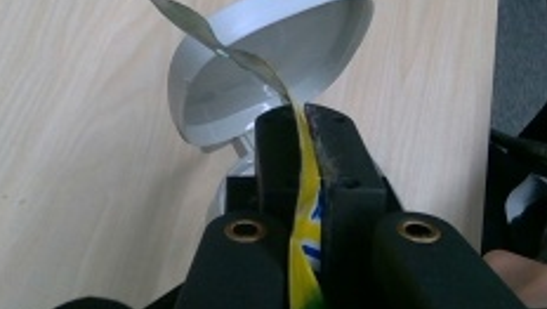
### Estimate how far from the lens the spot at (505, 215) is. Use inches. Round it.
17 inches

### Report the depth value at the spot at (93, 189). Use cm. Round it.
30 centimetres

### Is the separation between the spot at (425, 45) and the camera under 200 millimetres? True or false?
False

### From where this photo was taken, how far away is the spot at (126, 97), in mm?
319 millimetres

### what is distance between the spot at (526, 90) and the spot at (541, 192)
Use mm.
850 millimetres

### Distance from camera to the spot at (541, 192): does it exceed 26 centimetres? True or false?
True

